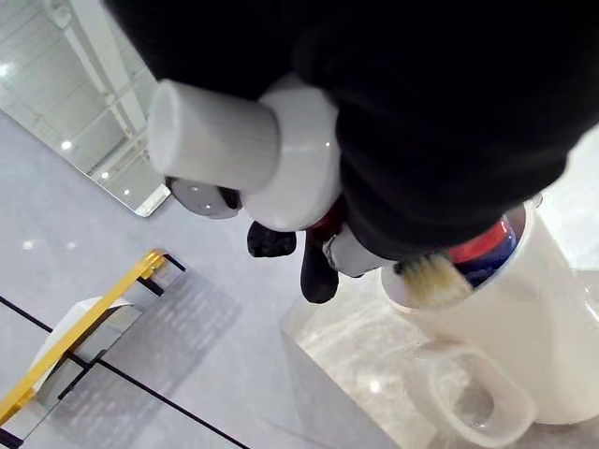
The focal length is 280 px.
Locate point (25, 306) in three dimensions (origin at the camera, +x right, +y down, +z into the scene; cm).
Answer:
(-37.2, 9.4, 37.4)

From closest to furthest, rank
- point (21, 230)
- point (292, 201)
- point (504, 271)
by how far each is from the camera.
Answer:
1. point (292, 201)
2. point (504, 271)
3. point (21, 230)

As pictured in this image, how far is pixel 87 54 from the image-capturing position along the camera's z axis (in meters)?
0.435

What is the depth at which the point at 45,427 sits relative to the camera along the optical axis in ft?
1.229

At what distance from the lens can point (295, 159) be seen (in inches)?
2.85

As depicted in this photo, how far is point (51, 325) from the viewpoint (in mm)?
383

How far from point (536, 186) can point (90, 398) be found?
1.762ft

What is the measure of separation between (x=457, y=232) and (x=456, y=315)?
107mm

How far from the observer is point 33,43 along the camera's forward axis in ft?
1.349

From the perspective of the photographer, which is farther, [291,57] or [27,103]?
[27,103]

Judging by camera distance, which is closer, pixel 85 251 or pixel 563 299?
pixel 563 299

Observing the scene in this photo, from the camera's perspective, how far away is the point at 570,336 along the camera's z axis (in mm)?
155

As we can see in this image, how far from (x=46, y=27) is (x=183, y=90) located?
1.928 feet

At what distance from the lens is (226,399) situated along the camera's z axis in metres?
0.456

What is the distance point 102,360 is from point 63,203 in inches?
8.92

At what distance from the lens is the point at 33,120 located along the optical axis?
0.398 meters

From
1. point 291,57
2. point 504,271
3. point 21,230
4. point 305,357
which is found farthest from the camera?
point 305,357

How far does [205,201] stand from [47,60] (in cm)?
54.3

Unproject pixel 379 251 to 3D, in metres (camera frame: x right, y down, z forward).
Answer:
(0.023, 0.005, 0.088)

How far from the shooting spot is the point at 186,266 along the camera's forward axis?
1.453ft

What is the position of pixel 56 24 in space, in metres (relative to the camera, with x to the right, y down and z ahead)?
(-0.383, -0.322, 0.425)

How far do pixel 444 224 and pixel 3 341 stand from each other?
53.9cm
